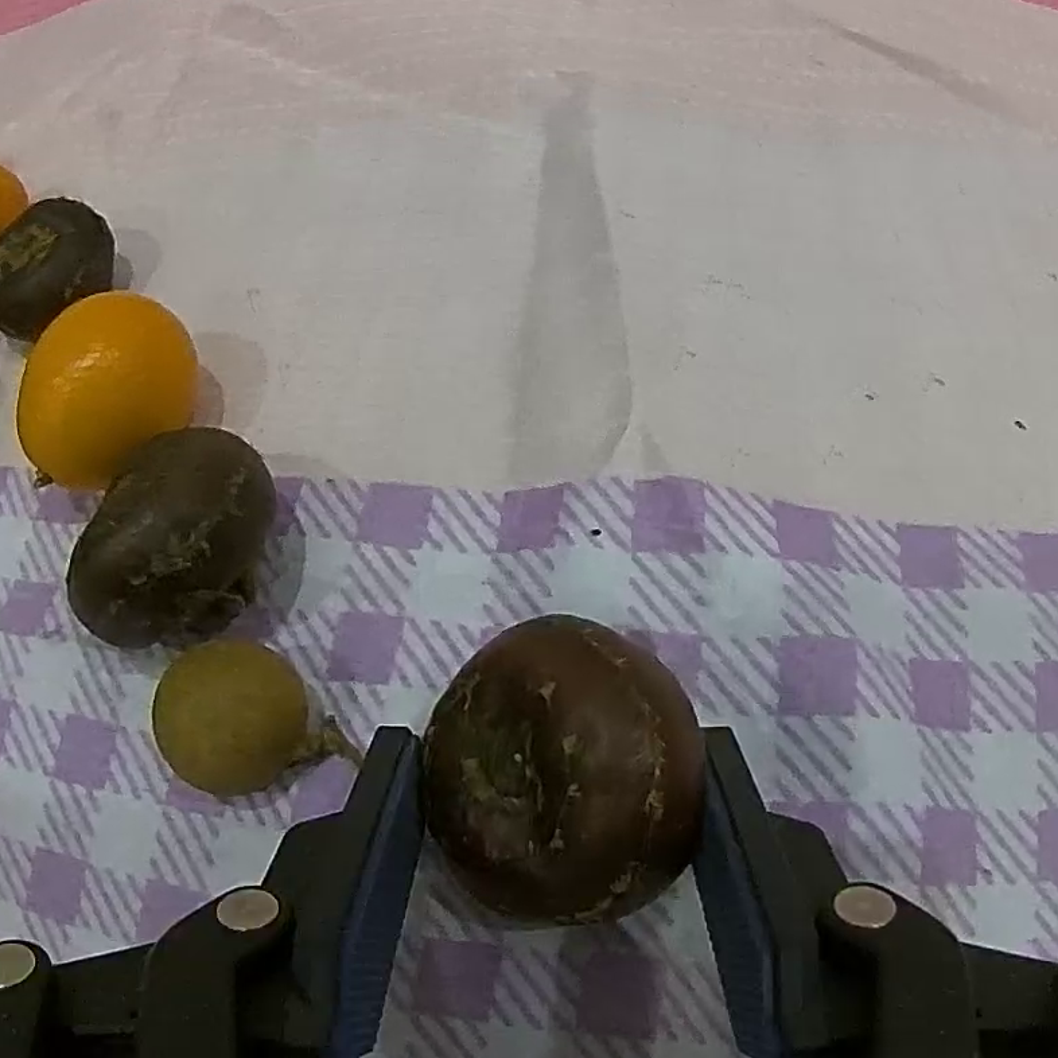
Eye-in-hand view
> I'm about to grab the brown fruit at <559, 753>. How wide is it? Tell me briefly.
The width across the brown fruit at <559, 753> works out to 1.4 inches.
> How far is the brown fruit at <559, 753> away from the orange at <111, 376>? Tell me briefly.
Straight-line distance, the brown fruit at <559, 753> to the orange at <111, 376>: 4.0 inches.
